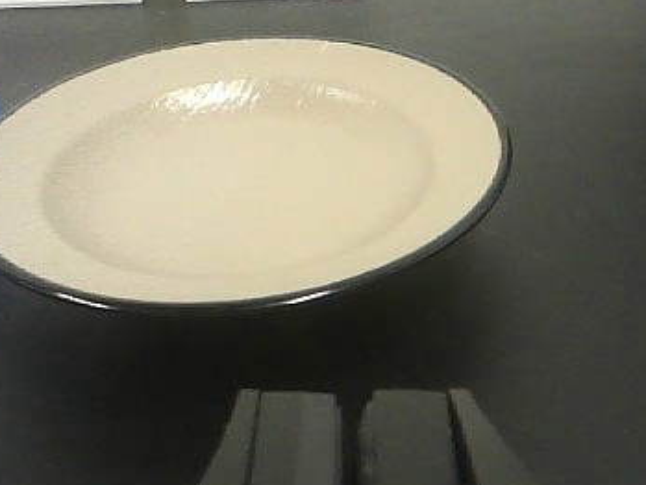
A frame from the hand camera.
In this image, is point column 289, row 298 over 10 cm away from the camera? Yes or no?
Yes.
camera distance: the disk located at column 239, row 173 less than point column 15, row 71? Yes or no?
Yes.
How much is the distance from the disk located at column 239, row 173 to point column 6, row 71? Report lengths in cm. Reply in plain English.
Approximately 23.7 cm.
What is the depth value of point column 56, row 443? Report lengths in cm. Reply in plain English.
About 32.4 cm.
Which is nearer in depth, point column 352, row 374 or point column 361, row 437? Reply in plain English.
It looks like point column 361, row 437 is nearer.
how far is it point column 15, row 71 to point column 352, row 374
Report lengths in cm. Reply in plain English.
approx 34.9 cm
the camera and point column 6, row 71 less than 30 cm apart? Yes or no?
No.
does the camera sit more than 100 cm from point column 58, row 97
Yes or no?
No.
